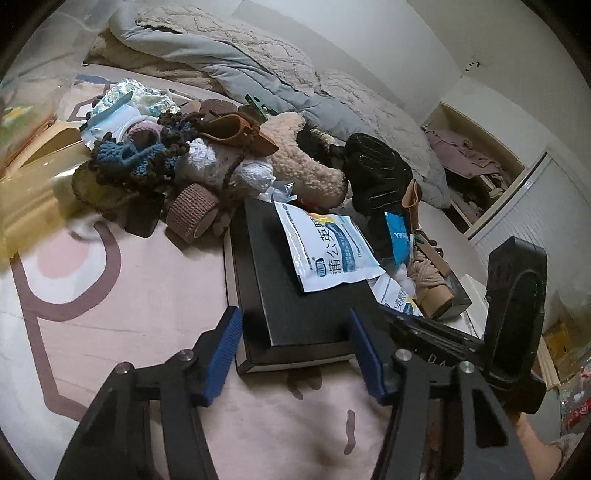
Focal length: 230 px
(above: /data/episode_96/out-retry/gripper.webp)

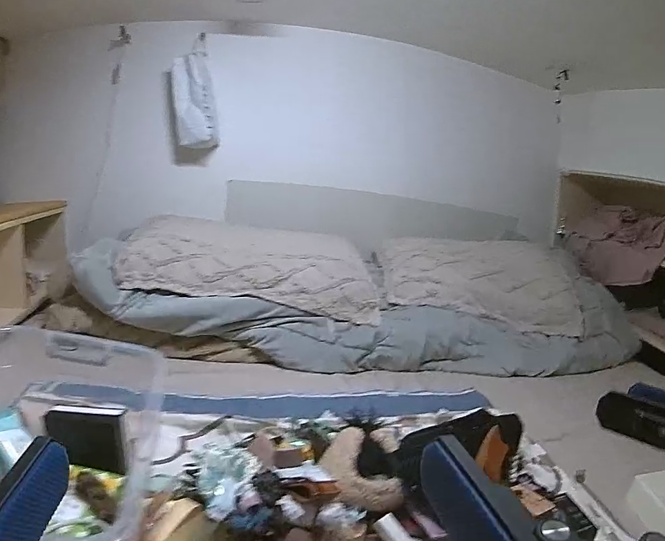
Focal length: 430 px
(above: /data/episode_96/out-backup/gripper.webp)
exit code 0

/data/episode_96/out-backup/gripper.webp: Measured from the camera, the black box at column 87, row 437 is 45.8 centimeters away.
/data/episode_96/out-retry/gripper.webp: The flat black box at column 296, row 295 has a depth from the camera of 12.1 centimeters.
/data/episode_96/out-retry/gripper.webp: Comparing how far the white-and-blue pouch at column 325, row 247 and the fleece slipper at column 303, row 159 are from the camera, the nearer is the white-and-blue pouch.
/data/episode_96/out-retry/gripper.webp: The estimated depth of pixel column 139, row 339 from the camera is 9.7 centimeters.
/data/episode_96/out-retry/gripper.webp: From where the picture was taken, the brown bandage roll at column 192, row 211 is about 14.2 centimeters away.
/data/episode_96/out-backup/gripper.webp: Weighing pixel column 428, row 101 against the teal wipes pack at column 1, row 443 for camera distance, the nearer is the teal wipes pack at column 1, row 443.
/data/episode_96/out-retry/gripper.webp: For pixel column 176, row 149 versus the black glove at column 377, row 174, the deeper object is the black glove at column 377, row 174.
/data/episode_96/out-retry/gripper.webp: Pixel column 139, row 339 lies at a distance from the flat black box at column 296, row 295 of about 9.2 centimeters.
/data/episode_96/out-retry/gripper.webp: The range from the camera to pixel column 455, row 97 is 98.2 centimeters.
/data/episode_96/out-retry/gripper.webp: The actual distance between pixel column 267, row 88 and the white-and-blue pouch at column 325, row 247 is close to 63.2 centimeters.
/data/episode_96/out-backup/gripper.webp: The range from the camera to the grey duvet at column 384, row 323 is 106.0 centimeters.
